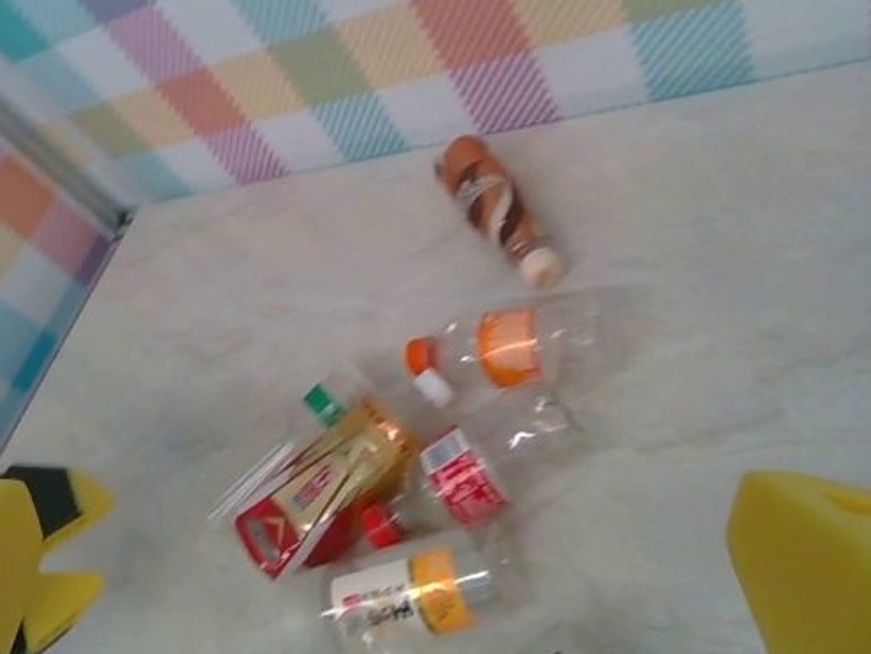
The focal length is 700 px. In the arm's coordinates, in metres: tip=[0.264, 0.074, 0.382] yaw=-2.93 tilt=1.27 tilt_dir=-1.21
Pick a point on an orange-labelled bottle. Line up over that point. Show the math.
Orange-labelled bottle: pixel (511, 349)
Spot straight below the gripper: below the image
Gap right in the image ≈ -0.050 m
Gap up in the image ≈ 0.248 m
Image right, in the arm's axes = (cos(yaw), sin(yaw)) = (cos(-2.93), sin(-2.93)) = (-0.978, -0.210)
Image up, in the arm's axes = (-sin(yaw), cos(yaw)) = (0.210, -0.978)
Move = gap right * image right + gap up * image up = -0.050 * (-0.978, -0.210) + 0.248 * (0.210, -0.978) = (0.101, -0.232) m
New position = tip + move = (0.264, 0.074) + (0.101, -0.232) = (0.365, -0.158) m
Distance to move = sqrt(0.101^2 + (-0.232)^2) = 0.253 m
Lined up before moving (within 0.02 m)? 0.253 >= 0.02, so no
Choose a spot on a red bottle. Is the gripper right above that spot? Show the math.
Red bottle: pixel (467, 479)
Spot straight below the gripper: below the image
Gap right in the image ≈ -0.093 m
Gap up in the image ≈ 0.162 m
Image right, in the arm's axes = (cos(yaw), sin(yaw)) = (cos(-2.93), sin(-2.93)) = (-0.978, -0.210)
Image up, in the arm's axes = (-sin(yaw), cos(yaw)) = (0.210, -0.978)
Move = gap right * image right + gap up * image up = -0.093 * (-0.978, -0.210) + 0.162 * (0.210, -0.978) = (0.125, -0.139) m
New position = tip + move = (0.264, 0.074) + (0.125, -0.139) = (0.389, -0.065) m
Distance to move = sqrt(0.125^2 + (-0.139)^2) = 0.187 m
Lined up (within 0.02 m)? 0.187 >= 0.02, so no
